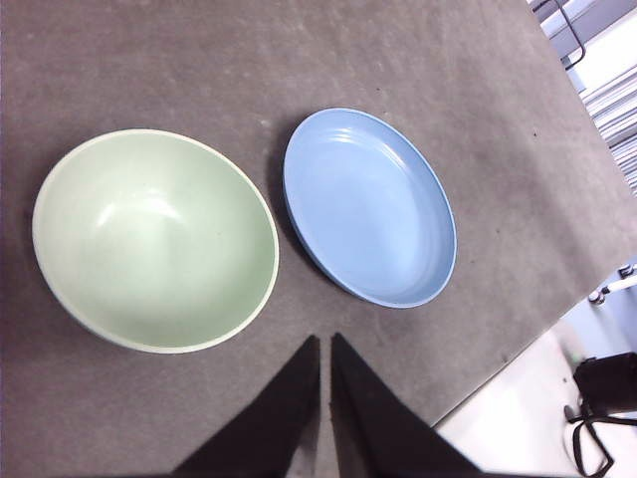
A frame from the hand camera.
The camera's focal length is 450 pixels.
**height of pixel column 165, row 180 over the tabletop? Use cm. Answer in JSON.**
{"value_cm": 2.1}

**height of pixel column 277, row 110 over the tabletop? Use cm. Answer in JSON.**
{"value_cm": 0.0}

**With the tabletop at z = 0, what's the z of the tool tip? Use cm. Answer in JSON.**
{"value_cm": 19.5}

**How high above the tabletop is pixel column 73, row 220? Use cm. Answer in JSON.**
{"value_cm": 1.7}

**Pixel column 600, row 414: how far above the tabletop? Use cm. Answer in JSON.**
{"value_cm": 2.4}

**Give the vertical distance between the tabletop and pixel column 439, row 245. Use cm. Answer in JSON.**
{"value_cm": 1.6}

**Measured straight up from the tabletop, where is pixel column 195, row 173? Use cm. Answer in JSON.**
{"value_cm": 3.2}

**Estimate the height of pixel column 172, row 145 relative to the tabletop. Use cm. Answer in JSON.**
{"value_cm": 4.6}

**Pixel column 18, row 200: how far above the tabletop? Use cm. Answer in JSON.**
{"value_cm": 0.0}

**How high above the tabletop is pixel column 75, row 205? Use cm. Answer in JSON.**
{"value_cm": 2.4}

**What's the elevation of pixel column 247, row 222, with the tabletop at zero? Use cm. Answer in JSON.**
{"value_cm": 3.1}

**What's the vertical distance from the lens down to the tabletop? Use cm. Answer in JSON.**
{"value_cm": 29.7}

